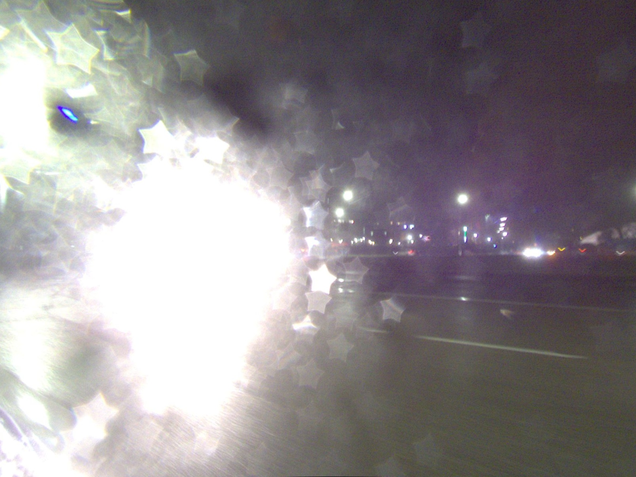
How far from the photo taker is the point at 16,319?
8.66 meters

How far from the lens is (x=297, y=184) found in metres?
26.6

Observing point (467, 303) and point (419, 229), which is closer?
point (467, 303)

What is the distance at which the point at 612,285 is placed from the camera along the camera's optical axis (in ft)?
38.5

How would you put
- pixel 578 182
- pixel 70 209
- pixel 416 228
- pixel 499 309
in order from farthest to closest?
pixel 416 228, pixel 70 209, pixel 578 182, pixel 499 309

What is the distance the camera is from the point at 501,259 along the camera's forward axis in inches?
1314

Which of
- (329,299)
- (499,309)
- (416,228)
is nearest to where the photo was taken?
(499,309)

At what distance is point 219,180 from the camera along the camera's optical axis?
25.9 meters

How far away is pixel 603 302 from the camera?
9103 mm

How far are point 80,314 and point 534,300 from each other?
10801mm

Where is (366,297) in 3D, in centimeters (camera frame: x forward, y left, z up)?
(1100, -137, -158)

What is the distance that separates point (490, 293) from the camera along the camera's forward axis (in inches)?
442

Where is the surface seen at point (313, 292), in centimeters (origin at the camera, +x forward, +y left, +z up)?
(1229, 13, -163)

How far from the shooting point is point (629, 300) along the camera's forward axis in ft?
30.1

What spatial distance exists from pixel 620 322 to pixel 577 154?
25.7m

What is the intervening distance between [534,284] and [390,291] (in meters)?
4.91

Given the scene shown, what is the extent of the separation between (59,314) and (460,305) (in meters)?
9.14

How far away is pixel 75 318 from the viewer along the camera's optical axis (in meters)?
8.71

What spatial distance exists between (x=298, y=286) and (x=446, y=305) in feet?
21.7

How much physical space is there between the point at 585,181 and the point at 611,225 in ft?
200

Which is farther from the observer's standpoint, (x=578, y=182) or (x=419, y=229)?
(x=419, y=229)

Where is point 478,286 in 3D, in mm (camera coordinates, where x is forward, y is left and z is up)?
(12965, -5350, -1536)
